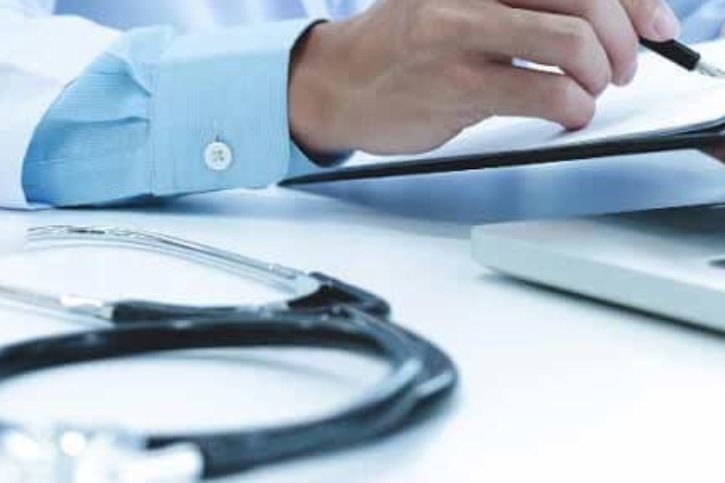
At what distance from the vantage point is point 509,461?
0.34m

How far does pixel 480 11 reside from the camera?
0.65m

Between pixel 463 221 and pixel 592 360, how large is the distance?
261 mm

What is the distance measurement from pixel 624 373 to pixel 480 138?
0.35m

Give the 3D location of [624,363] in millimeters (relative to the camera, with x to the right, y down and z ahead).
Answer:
(80, 37, 420)

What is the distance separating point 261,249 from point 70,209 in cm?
19

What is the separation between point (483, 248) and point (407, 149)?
17cm

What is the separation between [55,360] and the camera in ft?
1.30

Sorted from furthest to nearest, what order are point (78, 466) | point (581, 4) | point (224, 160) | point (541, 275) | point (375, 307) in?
point (224, 160)
point (581, 4)
point (541, 275)
point (375, 307)
point (78, 466)

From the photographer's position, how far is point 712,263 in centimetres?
48

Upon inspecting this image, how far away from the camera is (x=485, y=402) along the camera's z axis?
1.26 feet

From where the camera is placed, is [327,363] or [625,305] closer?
[327,363]

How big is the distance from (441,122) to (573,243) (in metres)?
0.17

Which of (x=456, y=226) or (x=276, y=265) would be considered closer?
(x=276, y=265)

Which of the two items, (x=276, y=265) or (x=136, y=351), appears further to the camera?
(x=276, y=265)

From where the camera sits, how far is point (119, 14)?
1138 mm

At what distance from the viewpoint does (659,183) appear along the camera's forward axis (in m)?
0.74

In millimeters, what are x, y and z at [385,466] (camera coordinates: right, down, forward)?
(6, 54, 334)

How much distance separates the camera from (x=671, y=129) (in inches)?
20.0

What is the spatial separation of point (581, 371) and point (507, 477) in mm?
90

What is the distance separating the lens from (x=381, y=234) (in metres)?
0.64

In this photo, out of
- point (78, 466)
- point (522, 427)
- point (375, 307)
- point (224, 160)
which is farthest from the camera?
point (224, 160)

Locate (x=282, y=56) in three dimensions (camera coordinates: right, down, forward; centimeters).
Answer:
(-4, -10, 74)
